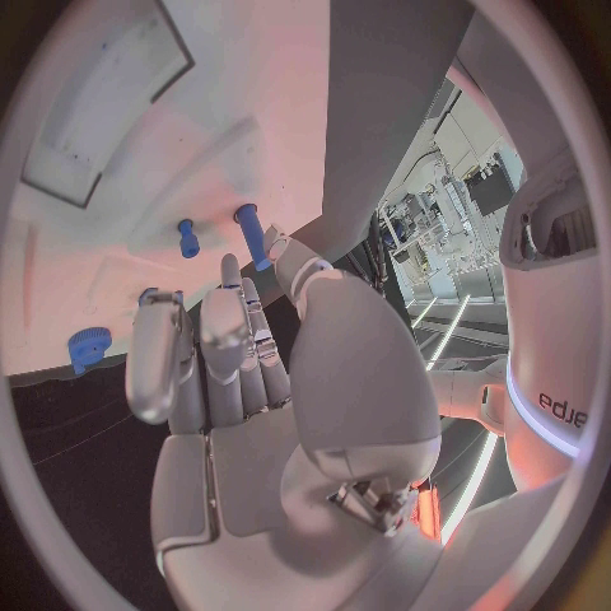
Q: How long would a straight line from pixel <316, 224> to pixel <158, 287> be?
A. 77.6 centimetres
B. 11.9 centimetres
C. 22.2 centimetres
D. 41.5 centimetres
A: C
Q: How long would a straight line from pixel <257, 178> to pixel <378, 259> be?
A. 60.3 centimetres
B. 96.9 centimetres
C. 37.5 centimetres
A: A
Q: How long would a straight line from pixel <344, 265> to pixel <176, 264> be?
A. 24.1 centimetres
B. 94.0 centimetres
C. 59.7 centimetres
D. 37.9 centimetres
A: C
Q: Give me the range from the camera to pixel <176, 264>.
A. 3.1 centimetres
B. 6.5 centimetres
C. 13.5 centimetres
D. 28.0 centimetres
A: C
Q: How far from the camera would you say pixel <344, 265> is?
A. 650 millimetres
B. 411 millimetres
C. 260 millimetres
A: A
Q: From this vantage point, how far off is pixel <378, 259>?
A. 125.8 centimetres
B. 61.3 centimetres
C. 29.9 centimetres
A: B
